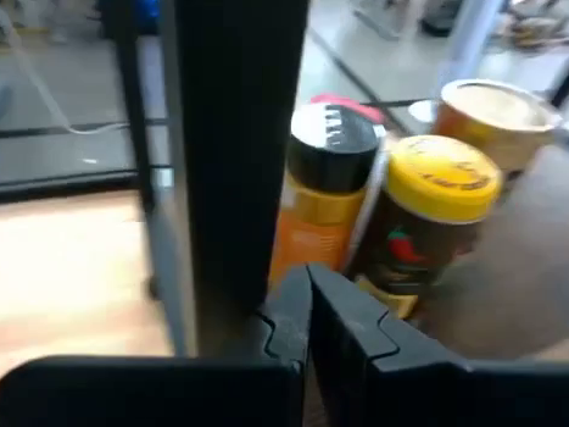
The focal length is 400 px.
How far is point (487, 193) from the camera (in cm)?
15.9
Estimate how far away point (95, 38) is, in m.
2.745
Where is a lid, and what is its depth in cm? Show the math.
Pixel: (441, 172)
Edge pixels: (389, 162), (496, 196)
Span in pixels = √((496 − 389)² + (196 − 162)²) = 112 px
True span ≈ 4.5 cm
Distance = focal length × true span / span in pixels = 400 × 4.5 / 112 = 16.1 cm
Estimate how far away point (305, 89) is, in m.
2.438
